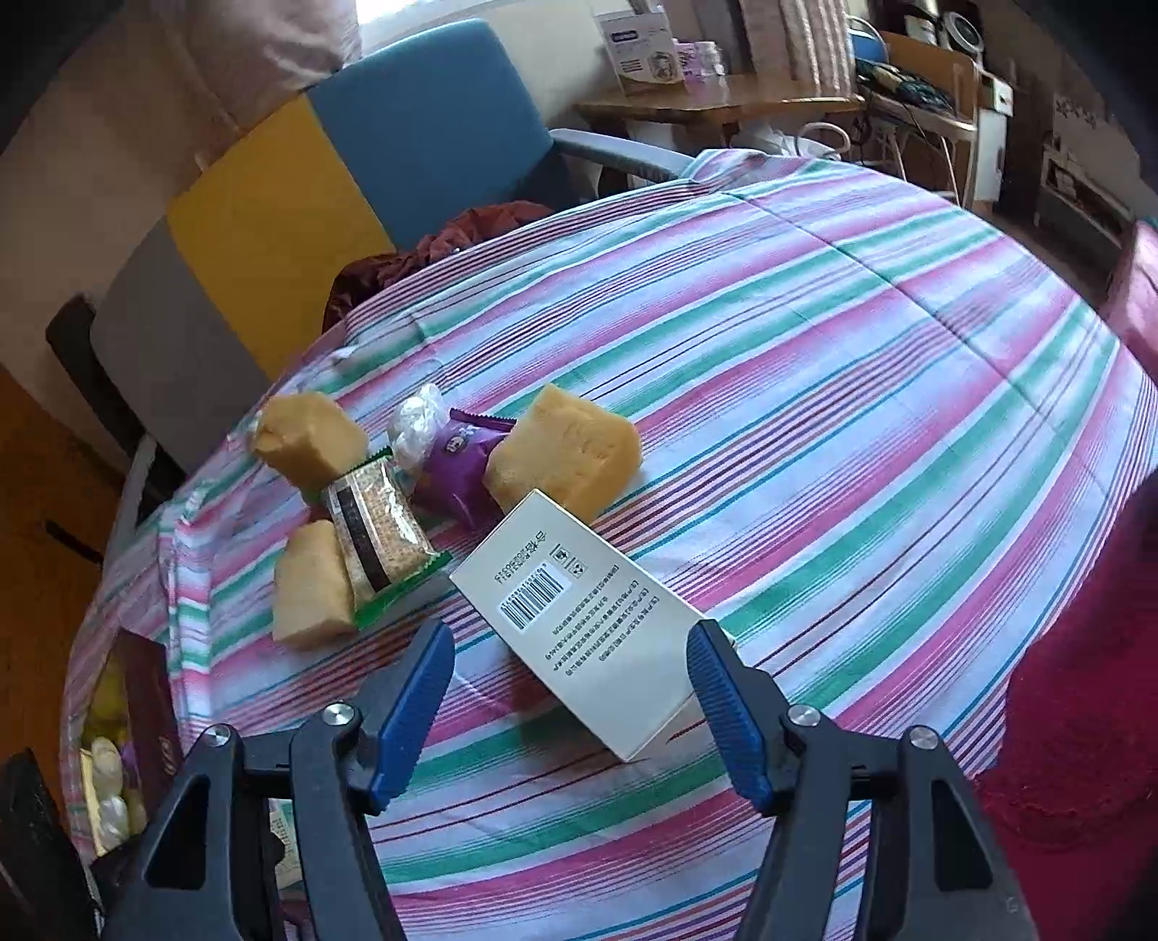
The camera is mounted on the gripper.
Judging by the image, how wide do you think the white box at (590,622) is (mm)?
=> 50 millimetres.
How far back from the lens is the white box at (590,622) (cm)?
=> 14.0 centimetres.
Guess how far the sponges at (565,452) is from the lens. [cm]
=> 20.7 centimetres.
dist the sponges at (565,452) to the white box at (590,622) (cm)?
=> 9.1 centimetres.
